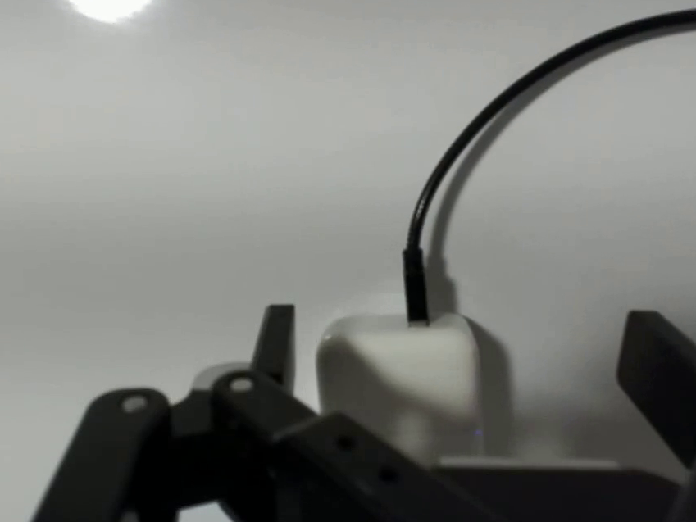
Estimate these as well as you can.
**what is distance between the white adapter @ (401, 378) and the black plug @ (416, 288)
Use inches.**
1.0 in

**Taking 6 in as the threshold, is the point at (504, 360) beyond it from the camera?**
yes

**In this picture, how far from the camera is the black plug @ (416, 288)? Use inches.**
6.7 in

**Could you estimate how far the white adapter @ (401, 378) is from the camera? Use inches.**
6.6 in

